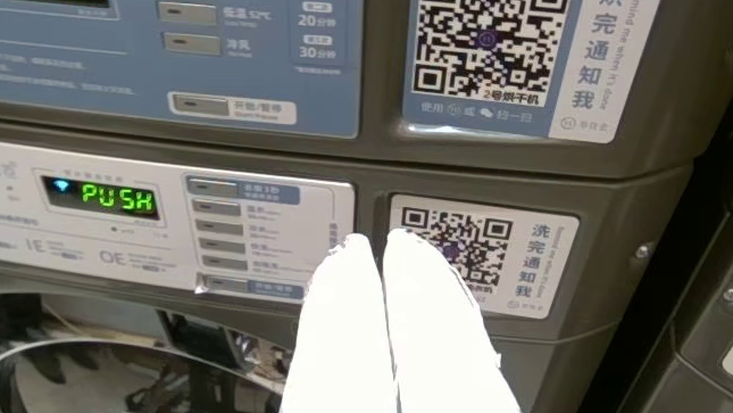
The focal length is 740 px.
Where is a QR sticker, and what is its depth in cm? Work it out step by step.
Position in the image: (490, 14)
Opposite edges: (416, 26), (560, 43)
Apparent size = sqrt((560 - 416)^2 + (43 - 26)^2) = 145 px
Actual size ≈ 6.2 cm
Distance from the camera = focal length * actual size / apparent size = 740 * 6.2 / 145 = 31.6 cm
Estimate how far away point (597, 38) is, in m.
0.311
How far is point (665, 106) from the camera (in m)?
0.334
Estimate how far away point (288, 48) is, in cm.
33.4
